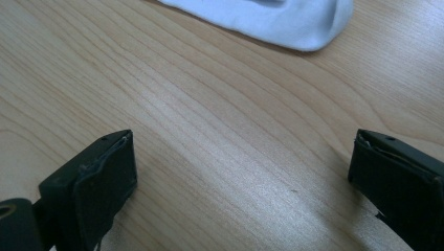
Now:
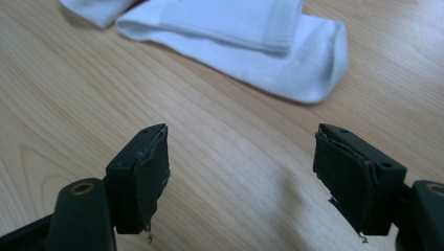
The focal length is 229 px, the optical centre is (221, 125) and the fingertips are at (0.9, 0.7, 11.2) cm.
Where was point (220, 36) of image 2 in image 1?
out of view
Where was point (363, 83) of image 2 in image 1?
[368, 32]
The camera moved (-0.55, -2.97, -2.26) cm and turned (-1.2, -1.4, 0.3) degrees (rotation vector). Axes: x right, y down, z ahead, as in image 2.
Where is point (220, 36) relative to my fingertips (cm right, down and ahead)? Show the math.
Same point in image 1: out of view, so can't triangulate
Depth ≈ 16.5 cm
Right of the camera = (x − centre x) × depth ÷ focal length = (220 − 221) × 16.5 ÷ 229 = -0.1 cm
Down from the camera = (y − centre y) × depth ÷ focal length = (36 − 125) × 16.5 ÷ 229 = -6.4 cm
Offset = (right, down, depth) − fingertips = (-0.1, -6.4, 16.5) − (0.9, 0.7, 11.2) = (-1.0, -7.1, 5.3) cm
Would closing now pinch that exact spot? no
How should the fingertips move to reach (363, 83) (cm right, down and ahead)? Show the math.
Same point in image 1: (368, 32)
Lens distortion: small
Corrected for the turn = (368, 32) rotated by (1.2, 1.4, -0.3) degrees = (377, 24)
Disparity in y = 24 − 83 = -59 px
Pixels from centre = 24 − 125 = -101 px
Depth = (focal length × move down − pixels from centre × move ahead) ÷ disparity = (229 × (-2.97) − (-101) × (-2.26)) ÷ (-59) = (-680.13 − 228.26) ÷ (-59) = -908.39 ÷ (-59) = 15.4 cm
Right of the camera ≈ 9.7 cm
Down from the camera ≈ -2.9 cm
Offset = (right, down, depth) − fingertips = (9.7, -2.9, 15.4) − (0.9, 0.7, 11.2) = (8.8, -3.6, 4.2) cm
Would closing now pinch that exact spot? no
